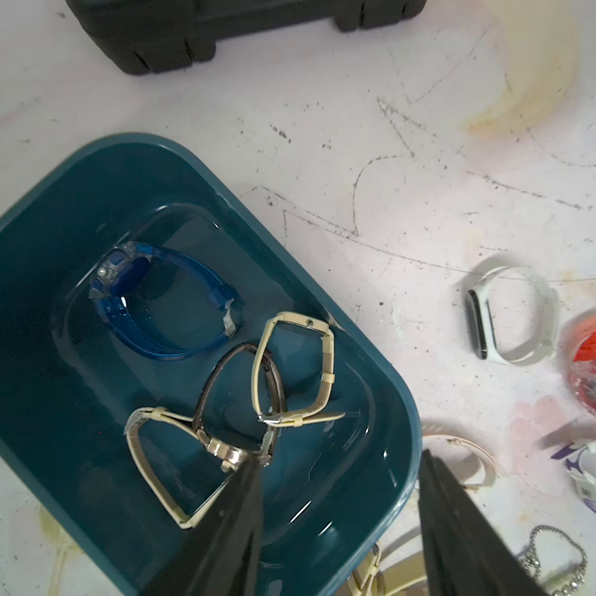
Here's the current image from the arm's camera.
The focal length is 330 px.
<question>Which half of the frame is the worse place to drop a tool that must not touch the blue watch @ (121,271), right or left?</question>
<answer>left</answer>
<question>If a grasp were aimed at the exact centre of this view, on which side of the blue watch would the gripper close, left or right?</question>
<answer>right</answer>
